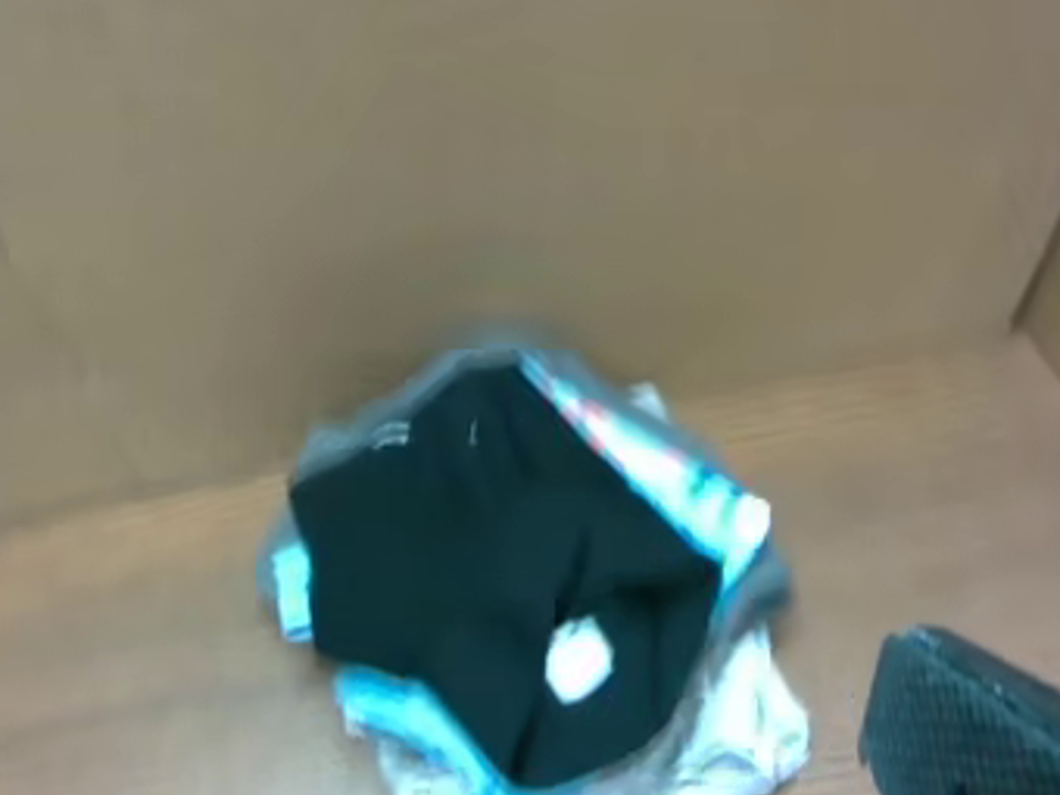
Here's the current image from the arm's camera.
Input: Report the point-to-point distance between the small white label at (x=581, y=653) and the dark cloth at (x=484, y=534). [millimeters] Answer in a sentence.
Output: The Euclidean distance from the small white label at (x=581, y=653) to the dark cloth at (x=484, y=534) measures 74 mm.
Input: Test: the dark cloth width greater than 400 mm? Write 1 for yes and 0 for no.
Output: 0
